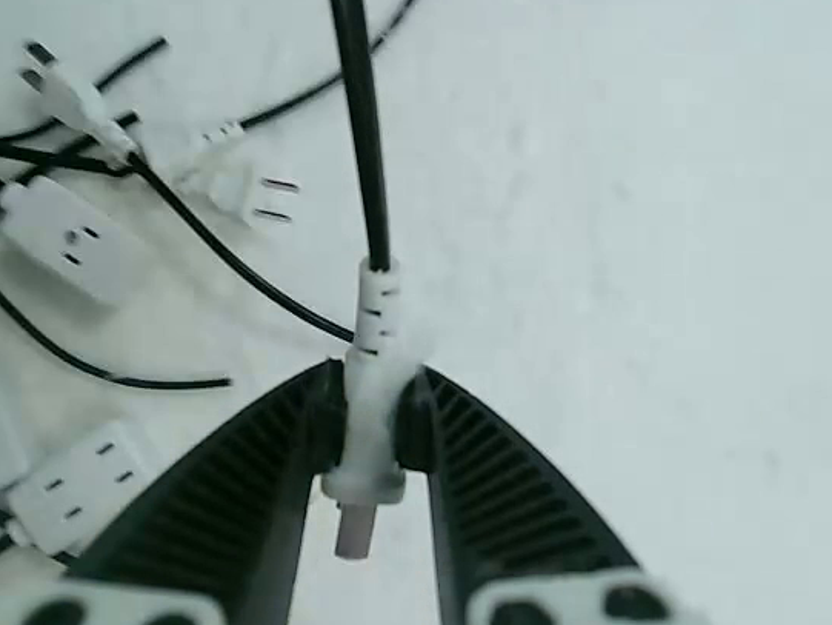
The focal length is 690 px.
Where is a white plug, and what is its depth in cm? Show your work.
Location: (74, 239)
Endpoints: (3, 191), (137, 284)
Span in pixels = sqrt((137 - 3)**2 + (284 - 191)**2) = 163 px
Real span ~ 6.1 cm
Depth = focal length * real span / span in pixels = 690 * 6.1 / 163 = 25.8 cm
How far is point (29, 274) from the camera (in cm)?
26.9
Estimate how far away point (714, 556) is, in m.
0.27
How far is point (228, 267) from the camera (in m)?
0.27
